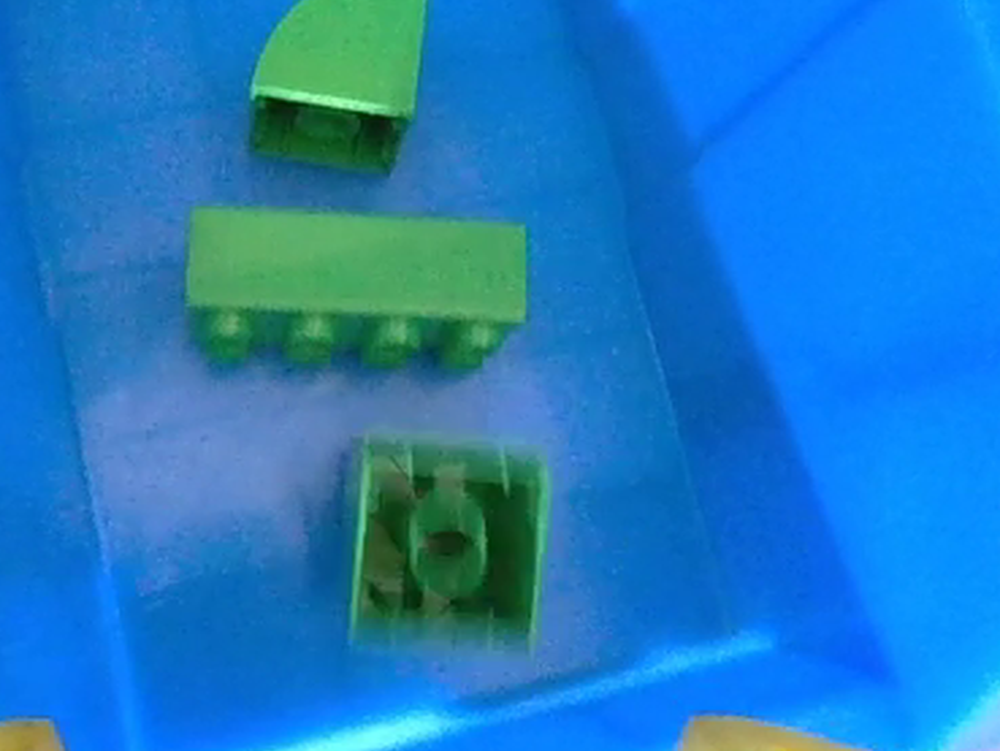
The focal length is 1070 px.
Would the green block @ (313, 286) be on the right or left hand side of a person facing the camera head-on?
right
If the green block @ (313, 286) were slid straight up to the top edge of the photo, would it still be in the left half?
yes
